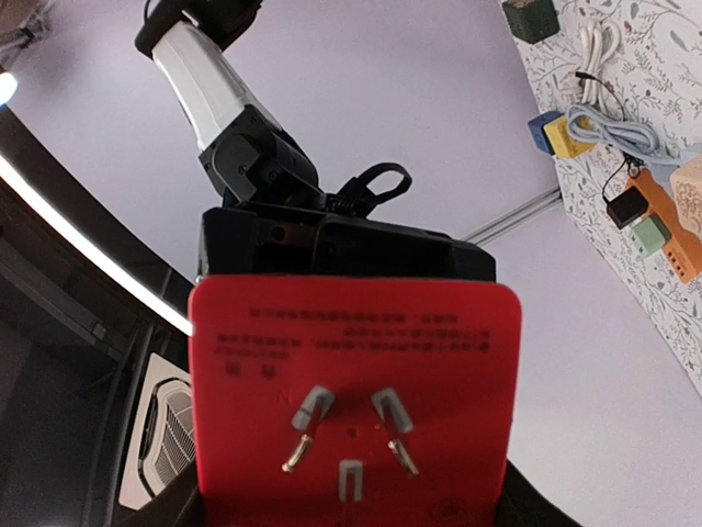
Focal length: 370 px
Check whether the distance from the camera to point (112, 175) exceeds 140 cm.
no
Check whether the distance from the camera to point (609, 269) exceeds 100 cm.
no
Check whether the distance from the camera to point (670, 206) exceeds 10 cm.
yes
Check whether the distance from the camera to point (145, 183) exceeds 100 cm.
no
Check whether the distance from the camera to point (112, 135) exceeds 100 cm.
no
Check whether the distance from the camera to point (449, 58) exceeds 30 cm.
yes
